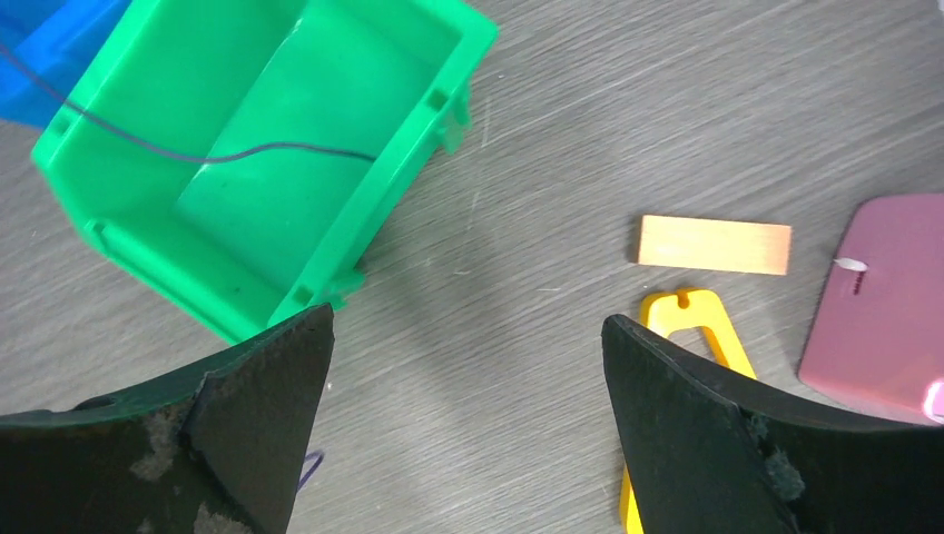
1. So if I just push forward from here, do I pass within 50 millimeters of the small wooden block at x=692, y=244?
no
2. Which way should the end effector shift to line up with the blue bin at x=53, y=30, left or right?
left
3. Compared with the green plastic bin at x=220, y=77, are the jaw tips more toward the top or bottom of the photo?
bottom
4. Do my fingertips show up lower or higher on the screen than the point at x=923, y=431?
higher
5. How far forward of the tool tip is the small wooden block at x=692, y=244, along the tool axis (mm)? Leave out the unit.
82
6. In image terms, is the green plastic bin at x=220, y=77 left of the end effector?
yes
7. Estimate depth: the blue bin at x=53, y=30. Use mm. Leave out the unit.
203
